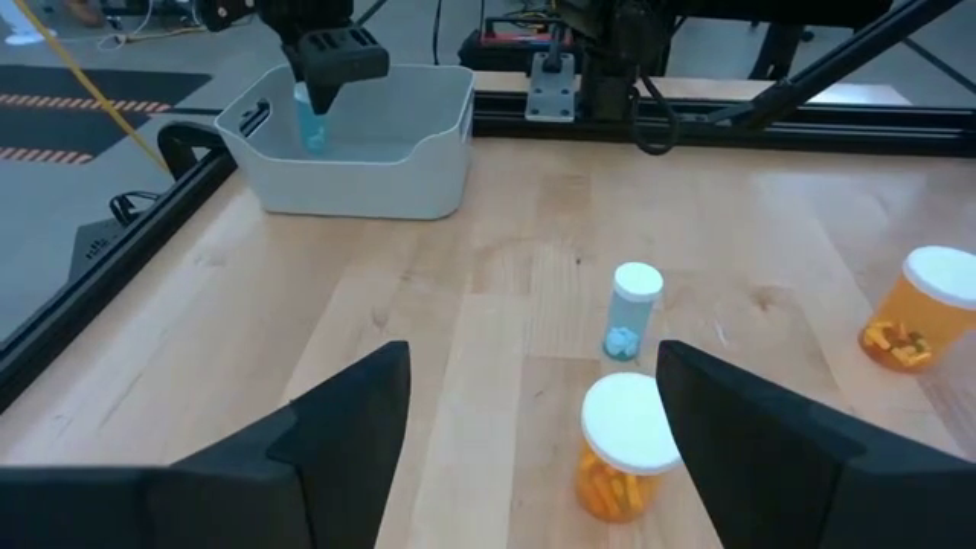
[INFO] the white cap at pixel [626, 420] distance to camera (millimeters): 204
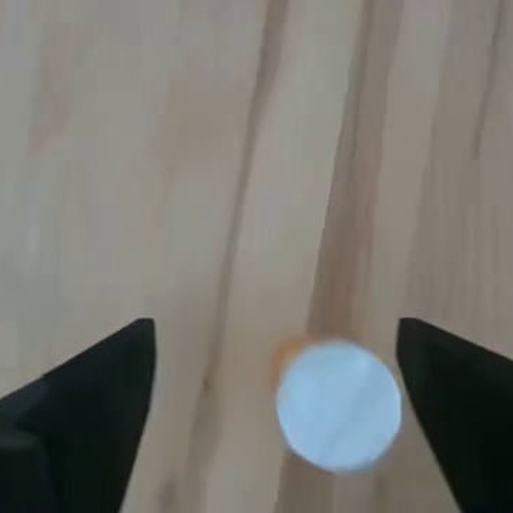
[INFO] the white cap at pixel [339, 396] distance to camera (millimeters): 171
